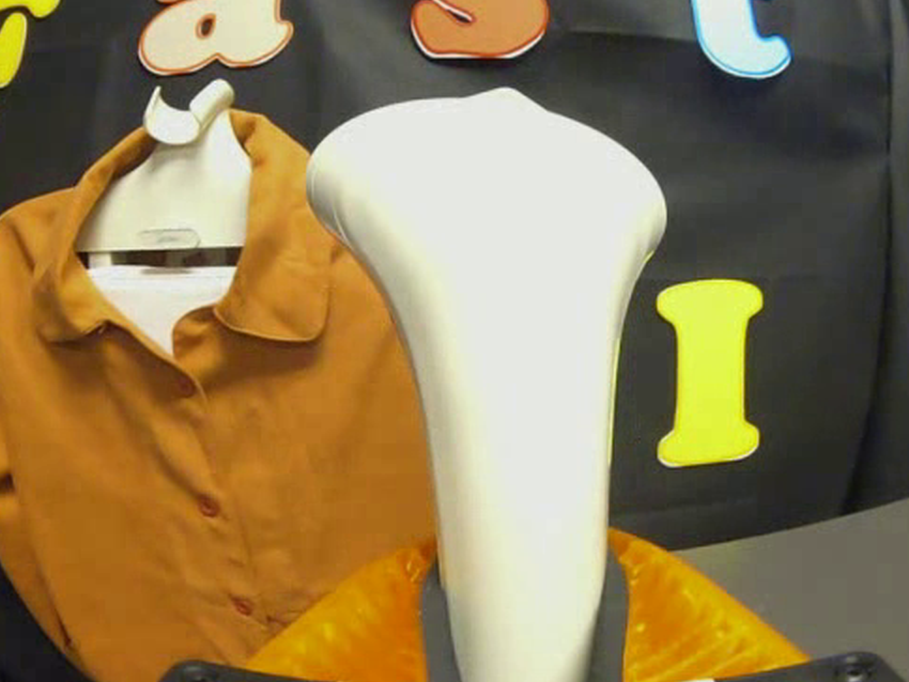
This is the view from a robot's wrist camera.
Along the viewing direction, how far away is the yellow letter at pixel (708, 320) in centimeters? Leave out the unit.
86.8
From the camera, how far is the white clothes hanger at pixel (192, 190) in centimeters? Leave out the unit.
37.8
